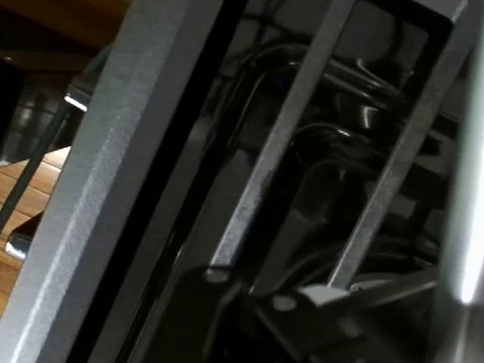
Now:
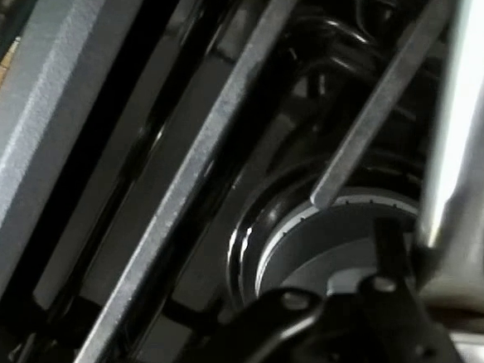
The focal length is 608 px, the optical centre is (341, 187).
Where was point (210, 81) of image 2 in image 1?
[227, 189]
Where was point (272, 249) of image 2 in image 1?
hidden
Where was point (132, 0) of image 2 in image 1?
[158, 128]
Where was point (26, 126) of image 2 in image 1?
[68, 244]
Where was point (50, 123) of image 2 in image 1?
[89, 240]
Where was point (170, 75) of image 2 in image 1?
[191, 186]
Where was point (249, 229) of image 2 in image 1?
hidden
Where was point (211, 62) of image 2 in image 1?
[228, 172]
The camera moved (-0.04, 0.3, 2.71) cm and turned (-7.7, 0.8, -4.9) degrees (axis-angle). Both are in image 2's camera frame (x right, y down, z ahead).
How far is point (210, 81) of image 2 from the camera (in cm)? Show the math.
Same point in image 1: (227, 189)
Lens distortion: small
Corrected for the turn = (227, 189) rotated by (7.7, -0.8, 4.9) degrees = (221, 97)
Parallax in y = 97 - 81 = 16 px
Pixels from centre = 97 - 187 = -90 px
Depth = (focal length · move down - pixels from centre · move ahead) / parallax = (608 · 0.3 - (-90) · 2.71) / 16 = (182.4 - (-243.9)) / 16 = 426.3 / 16 = 26.6 cm
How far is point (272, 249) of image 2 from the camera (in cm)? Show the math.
Same point in image 1: hidden, so can't triangulate
Depth by eye ≈ 29.5 cm
